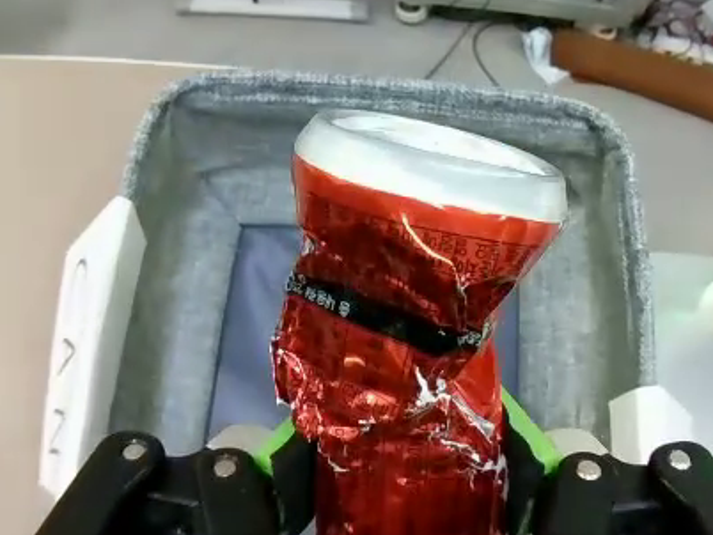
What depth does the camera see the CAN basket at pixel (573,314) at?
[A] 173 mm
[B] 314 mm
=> B
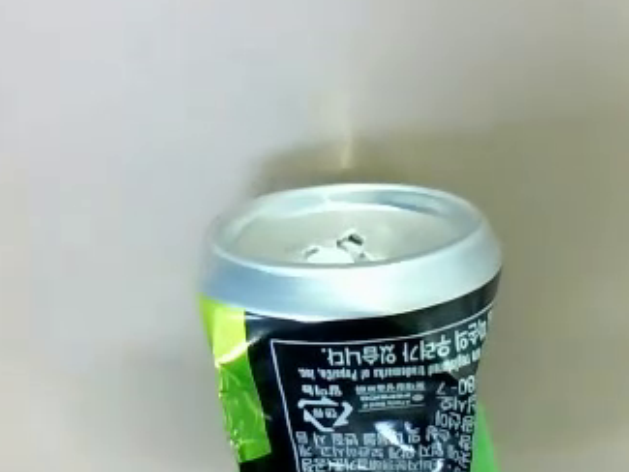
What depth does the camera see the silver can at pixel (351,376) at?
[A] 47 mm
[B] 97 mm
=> B
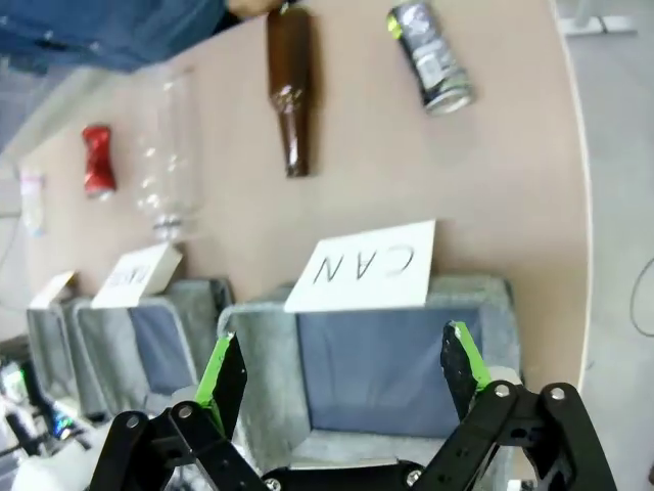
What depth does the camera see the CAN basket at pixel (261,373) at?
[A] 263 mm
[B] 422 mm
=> B
